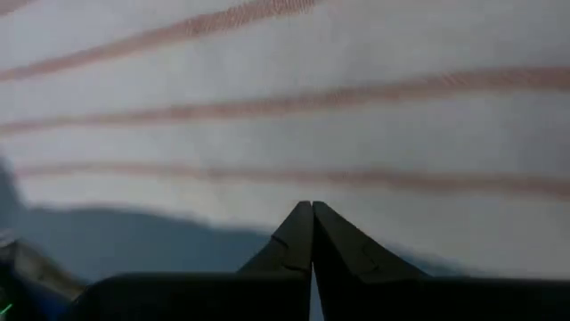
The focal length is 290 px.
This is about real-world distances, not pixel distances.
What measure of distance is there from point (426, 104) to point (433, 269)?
84mm

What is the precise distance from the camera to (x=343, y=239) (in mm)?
74

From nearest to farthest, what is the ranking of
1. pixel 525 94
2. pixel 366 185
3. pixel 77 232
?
1. pixel 525 94
2. pixel 366 185
3. pixel 77 232

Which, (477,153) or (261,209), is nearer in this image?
(477,153)

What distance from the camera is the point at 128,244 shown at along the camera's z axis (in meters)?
0.247

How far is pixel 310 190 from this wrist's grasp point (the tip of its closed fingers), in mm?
34

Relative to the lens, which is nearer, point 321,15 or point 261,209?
point 321,15

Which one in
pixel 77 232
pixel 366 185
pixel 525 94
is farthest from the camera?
pixel 77 232

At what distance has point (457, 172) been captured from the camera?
0.109m

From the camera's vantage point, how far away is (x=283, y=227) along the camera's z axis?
81mm

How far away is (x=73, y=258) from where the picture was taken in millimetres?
318

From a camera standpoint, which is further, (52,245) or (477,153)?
(52,245)

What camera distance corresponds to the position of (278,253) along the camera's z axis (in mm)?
65

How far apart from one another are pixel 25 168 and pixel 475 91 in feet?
1.091

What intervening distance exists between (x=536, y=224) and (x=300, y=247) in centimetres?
9.9

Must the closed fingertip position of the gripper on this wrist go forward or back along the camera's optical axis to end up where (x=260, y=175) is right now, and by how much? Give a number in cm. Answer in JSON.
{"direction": "forward", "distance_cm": 4.0}

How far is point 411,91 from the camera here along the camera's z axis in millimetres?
100

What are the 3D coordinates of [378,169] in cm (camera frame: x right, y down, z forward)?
(3.9, 0.3, 12.2)

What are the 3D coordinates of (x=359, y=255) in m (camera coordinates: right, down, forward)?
(0.017, 0.021, 0.066)

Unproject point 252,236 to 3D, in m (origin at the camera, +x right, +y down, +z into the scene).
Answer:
(-0.021, 0.046, 0.177)

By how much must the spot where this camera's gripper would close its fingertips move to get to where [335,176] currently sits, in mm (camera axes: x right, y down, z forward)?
(12, -11, 23)

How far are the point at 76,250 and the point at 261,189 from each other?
0.267 metres

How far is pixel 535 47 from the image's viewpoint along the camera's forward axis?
0.269ft

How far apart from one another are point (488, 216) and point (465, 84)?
0.056m

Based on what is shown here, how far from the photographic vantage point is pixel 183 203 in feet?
0.608

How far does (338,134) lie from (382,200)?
3.7cm

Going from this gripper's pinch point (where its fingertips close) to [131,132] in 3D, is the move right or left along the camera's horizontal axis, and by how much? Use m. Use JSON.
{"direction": "left", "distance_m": 0.103}
